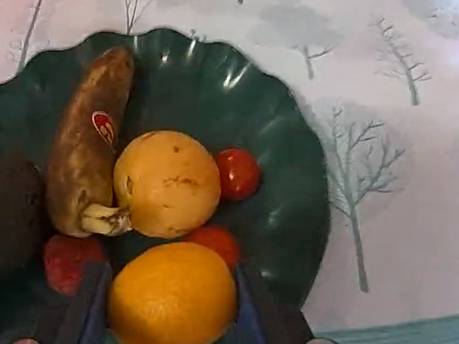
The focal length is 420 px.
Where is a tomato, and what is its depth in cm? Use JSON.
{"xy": [239, 173], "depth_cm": 22.1}
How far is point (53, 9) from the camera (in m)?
0.357
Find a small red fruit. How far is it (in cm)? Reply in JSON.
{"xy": [68, 256], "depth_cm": 19.8}
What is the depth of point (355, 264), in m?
0.212
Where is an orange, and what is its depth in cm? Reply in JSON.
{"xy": [170, 303], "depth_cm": 10.2}
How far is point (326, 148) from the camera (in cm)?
24.9
